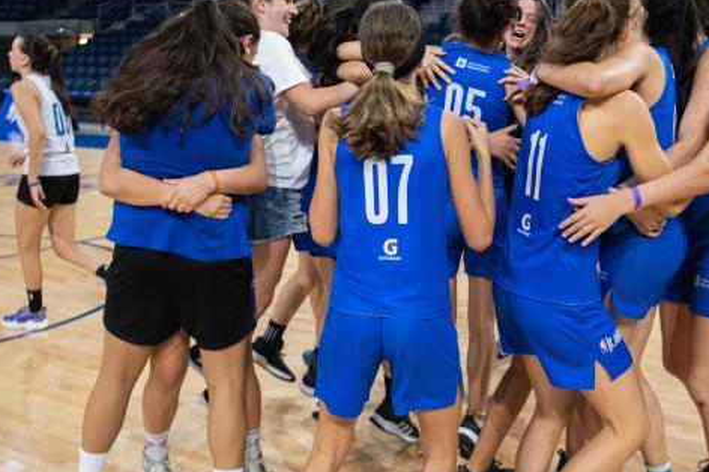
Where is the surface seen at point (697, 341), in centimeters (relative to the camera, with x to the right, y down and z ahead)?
(109, 34, 265)

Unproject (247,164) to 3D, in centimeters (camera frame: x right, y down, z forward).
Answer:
(-33, -22, 271)

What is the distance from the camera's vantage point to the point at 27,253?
509 cm

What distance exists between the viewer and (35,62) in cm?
486

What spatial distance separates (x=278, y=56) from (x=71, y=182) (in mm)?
2353

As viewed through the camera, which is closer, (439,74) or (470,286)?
(439,74)

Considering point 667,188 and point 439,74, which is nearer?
point 667,188

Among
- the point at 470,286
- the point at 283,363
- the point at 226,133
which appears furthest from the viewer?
the point at 283,363

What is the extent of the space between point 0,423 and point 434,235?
2423 mm

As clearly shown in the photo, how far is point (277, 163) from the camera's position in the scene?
141 inches

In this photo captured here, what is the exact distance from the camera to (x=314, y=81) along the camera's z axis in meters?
3.52

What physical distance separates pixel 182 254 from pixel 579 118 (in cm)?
120

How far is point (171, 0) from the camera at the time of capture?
74.5 ft

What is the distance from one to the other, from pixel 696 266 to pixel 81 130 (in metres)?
16.8

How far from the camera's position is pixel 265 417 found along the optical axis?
3881 millimetres

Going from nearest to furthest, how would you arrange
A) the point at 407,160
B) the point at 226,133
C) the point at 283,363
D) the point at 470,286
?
1. the point at 407,160
2. the point at 226,133
3. the point at 470,286
4. the point at 283,363

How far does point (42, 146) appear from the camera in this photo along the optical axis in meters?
4.87

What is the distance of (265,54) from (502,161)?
96cm

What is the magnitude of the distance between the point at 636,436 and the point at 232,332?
122cm

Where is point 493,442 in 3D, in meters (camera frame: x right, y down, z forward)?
(0.49, 0.73, 3.00)

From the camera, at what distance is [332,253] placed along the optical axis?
342 centimetres

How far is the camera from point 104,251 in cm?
699

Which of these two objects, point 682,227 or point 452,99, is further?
point 452,99
